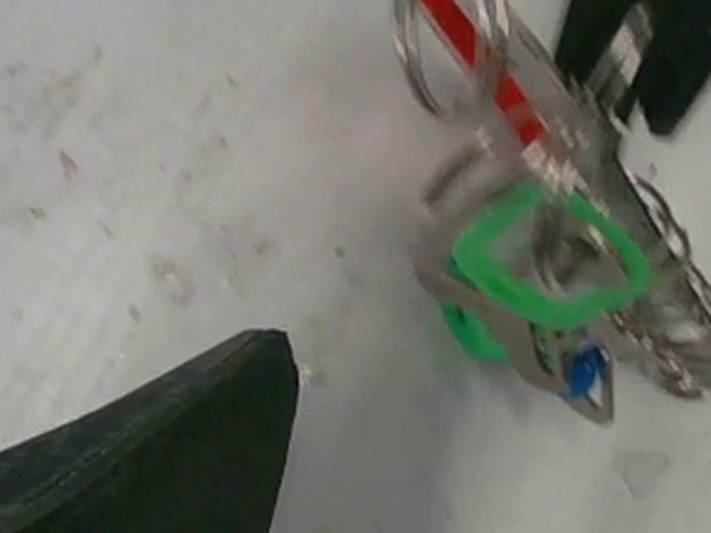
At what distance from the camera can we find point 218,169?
0.242 m

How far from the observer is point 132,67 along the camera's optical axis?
0.244 m

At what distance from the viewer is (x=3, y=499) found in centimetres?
9.4

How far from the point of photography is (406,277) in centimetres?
24.3

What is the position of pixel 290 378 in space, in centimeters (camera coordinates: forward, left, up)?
(15.6, 0.8, -1.6)

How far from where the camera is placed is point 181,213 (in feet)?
0.783

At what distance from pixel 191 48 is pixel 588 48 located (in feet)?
0.468

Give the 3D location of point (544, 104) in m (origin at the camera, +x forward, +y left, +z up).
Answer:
(0.120, -0.022, 0.019)

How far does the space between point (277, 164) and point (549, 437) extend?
3.39 inches

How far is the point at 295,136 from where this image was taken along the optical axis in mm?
245

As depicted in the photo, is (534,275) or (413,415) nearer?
(534,275)

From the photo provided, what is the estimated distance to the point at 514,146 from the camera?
124mm

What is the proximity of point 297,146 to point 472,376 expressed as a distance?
6.4cm

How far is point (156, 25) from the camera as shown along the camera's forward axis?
0.246 metres

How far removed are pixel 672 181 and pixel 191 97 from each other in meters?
0.115

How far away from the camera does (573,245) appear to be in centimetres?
13.3

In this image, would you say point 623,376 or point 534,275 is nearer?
point 534,275

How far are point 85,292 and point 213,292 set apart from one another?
0.025 m

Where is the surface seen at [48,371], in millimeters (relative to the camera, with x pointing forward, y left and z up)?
(229, 59, -21)

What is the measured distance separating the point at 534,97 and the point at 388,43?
5.41 inches

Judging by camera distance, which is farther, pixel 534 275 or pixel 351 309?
pixel 351 309
